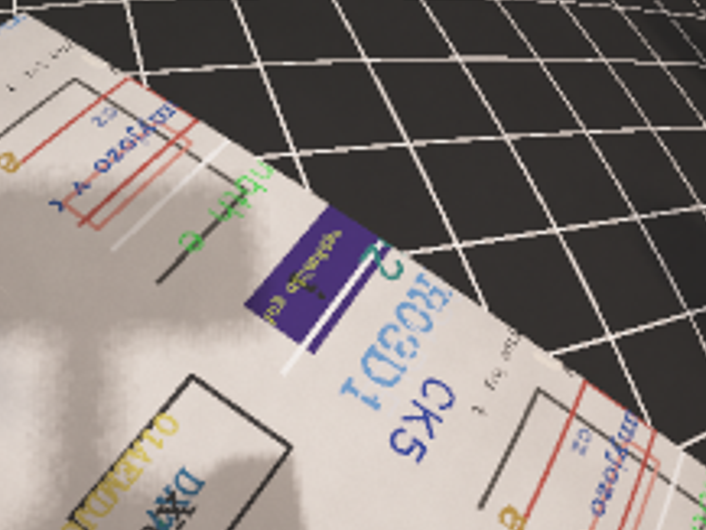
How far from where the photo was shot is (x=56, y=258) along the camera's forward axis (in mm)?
164

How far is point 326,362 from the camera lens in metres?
0.17

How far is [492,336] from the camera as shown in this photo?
0.620 feet

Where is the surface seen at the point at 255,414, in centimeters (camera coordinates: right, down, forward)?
(-2.2, 3.4, 15.8)

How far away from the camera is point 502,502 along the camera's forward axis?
0.538ft

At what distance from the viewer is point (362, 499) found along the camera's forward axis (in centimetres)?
15.5

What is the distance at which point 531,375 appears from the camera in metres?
0.19

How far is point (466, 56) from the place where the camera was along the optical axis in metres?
0.25

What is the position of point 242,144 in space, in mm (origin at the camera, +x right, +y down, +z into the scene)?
(-31, -35, 200)

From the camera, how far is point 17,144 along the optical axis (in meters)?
0.18

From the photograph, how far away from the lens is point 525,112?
0.804 feet
